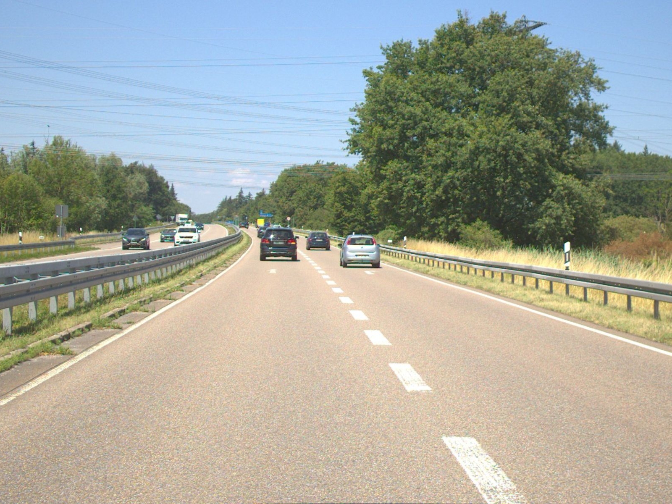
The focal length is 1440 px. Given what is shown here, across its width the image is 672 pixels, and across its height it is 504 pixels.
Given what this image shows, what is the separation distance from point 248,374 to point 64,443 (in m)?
5.14

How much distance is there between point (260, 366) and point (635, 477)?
7648 millimetres

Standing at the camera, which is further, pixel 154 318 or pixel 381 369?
pixel 154 318

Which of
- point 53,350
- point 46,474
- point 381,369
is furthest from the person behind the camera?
point 53,350

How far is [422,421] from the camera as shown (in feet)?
38.5

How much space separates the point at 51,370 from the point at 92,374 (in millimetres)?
594

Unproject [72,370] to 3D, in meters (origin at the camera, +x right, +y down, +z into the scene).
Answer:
(-2.86, 1.28, 15.69)

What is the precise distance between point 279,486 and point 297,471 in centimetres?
55

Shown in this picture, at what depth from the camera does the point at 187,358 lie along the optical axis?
1741 centimetres

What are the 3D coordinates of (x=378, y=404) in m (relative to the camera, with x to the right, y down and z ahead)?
(0.37, 1.35, 12.77)

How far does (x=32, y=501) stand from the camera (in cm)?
818

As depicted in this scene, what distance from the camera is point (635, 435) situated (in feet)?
36.0

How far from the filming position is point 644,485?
28.8 feet

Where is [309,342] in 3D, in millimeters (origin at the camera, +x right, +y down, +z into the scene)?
(-366, 1255, 19966)

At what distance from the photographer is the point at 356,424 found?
451 inches

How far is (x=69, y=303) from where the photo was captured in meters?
25.0

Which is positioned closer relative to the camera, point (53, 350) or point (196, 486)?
point (196, 486)

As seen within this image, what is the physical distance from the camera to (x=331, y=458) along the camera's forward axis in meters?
9.78

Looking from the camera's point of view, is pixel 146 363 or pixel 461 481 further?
pixel 146 363

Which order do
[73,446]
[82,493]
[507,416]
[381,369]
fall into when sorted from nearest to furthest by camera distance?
[82,493]
[73,446]
[507,416]
[381,369]

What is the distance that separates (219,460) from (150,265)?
25.9 m

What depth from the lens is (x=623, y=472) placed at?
9.37 m

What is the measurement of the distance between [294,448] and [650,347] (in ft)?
34.8
